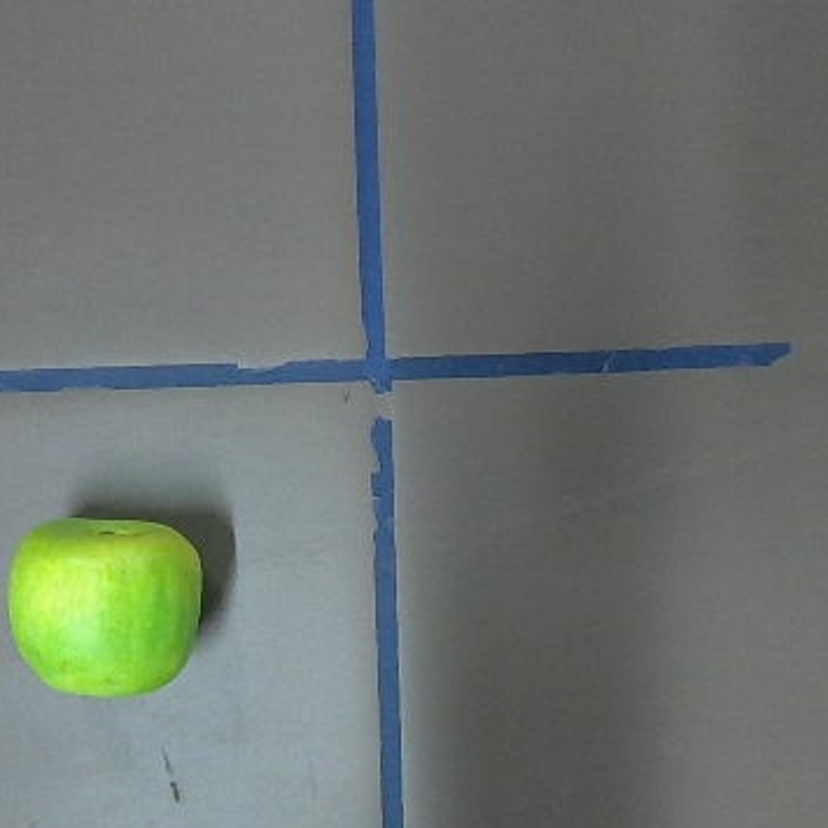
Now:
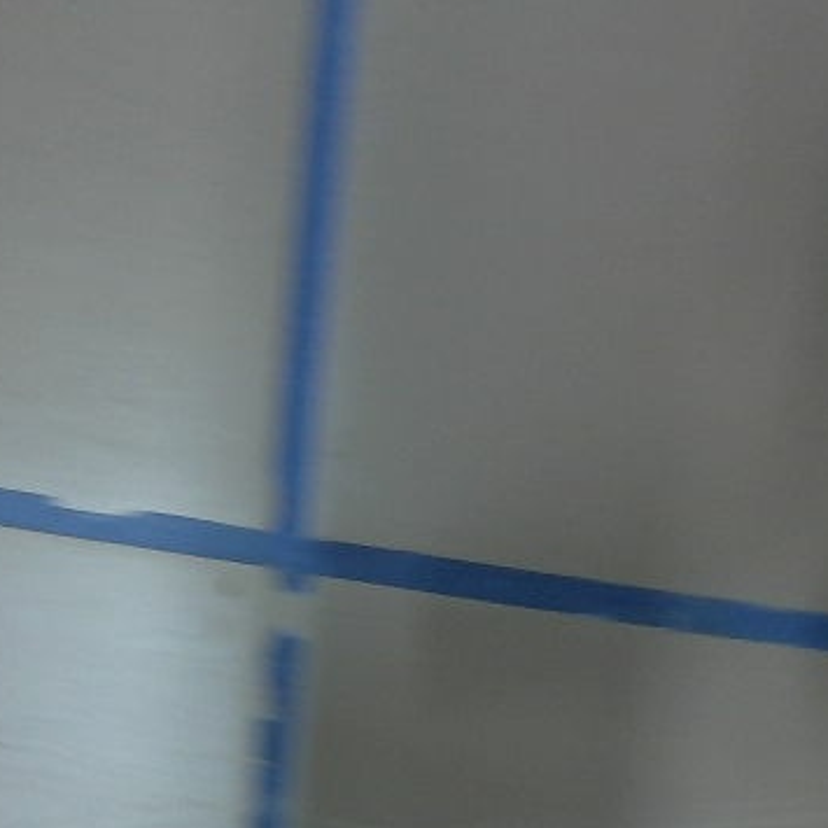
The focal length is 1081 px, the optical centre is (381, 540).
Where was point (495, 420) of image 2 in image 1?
[480, 270]
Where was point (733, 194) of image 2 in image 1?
[592, 115]
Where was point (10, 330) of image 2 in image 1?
[192, 267]
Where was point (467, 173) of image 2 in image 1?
[440, 130]
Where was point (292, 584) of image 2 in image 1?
[381, 388]
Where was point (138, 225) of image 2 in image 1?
[257, 193]
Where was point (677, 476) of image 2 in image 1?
[591, 283]
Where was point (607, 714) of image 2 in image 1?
[577, 432]
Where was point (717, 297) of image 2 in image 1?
[594, 175]
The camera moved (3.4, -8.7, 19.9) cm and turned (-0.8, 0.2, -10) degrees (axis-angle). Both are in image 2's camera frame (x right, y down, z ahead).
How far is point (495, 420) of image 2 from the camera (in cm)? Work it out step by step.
In image 1: (480, 270)
Lens distortion: small
Corrected for the turn = (480, 270) rotated by (0.8, -0.2, 10) degrees = (523, 275)
Disparity in y = 275 - 420 = -145 px
Pixels from centre = 275 - 540 = -265 px
Depth = (focal length · move down - pixels from centre · move ahead) / disparity = (1081 · (-8.7) - (-265) · 19.9) / (-145) = (-9404.7 - (-5273.5)) / (-145) = -4131.2 / (-145) = 28.5 cm
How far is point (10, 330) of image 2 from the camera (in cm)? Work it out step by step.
In image 1: (192, 267)
Lens distortion: small
Corrected for the turn = (192, 267) rotated by (0.8, -0.2, 10) degrees = (239, 222)
Disparity in x = 239 - 10 = 229 px
Pixels from centre = 239 - 381 = -142 px
Depth = (focal length · move right - pixels from centre · move ahead) / disparity = (1081 · 3.4 - (-142) · 19.9) / 229 = (3675.4 - (-2825.8)) / 229 = 6501.2 / 229 = 28.4 cm
